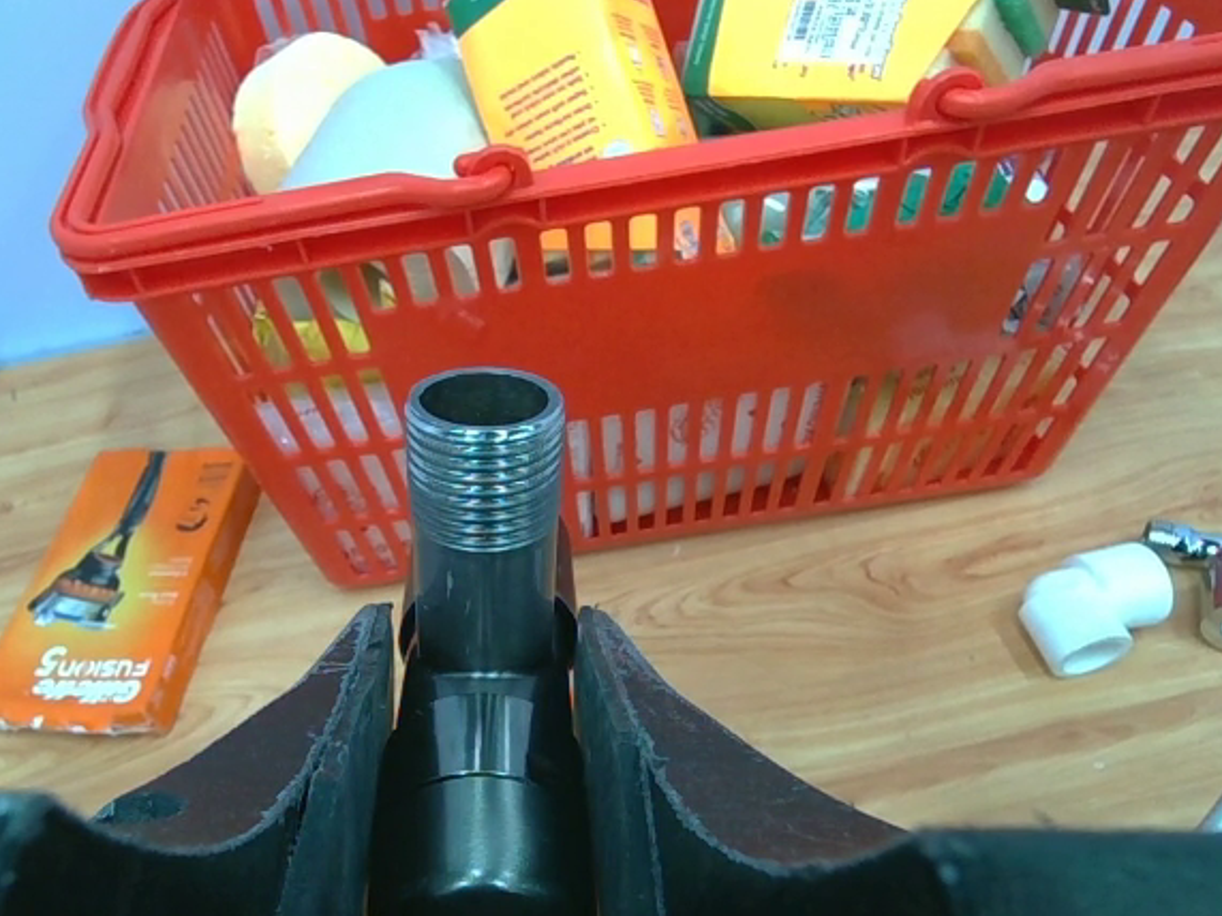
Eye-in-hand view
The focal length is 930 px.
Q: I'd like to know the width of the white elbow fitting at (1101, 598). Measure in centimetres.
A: About 4.6 cm.
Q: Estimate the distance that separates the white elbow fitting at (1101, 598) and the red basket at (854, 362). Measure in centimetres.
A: About 14.9 cm.
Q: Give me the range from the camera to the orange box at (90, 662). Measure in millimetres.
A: About 458 mm.
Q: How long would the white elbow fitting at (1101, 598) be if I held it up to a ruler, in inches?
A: About 2.5 in.
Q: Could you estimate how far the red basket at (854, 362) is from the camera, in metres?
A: About 0.385 m.
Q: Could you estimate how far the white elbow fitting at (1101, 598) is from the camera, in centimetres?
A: About 39.5 cm.
